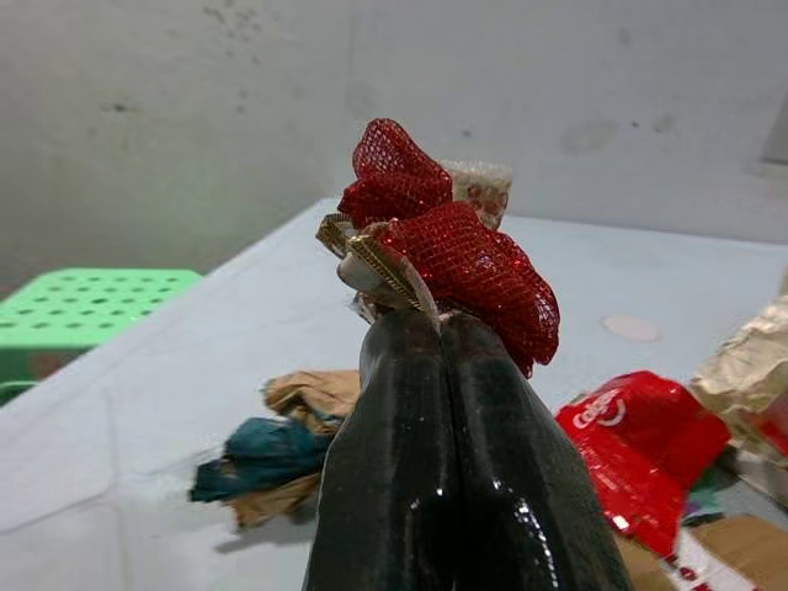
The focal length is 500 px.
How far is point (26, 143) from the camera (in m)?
0.86
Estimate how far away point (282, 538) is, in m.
0.20
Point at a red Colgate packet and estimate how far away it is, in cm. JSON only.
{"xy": [644, 436], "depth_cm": 24.4}
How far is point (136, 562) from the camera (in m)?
0.18
